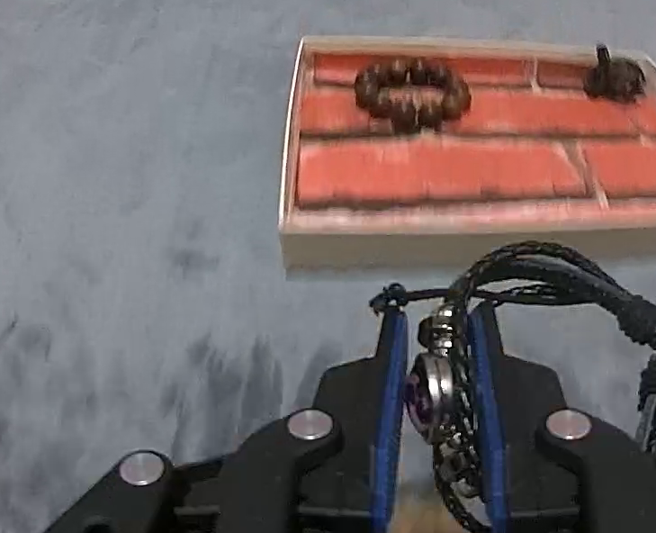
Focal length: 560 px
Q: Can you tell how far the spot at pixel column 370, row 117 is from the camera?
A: Depth: 0.410m.
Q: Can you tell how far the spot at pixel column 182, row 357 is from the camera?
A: Depth: 0.264m.
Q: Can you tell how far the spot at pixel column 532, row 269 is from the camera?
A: Depth: 0.124m.
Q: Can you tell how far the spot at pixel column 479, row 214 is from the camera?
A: Depth: 0.333m.
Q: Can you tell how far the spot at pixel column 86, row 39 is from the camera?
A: Depth: 0.527m.
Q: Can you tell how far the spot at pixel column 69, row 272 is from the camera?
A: Depth: 0.300m.
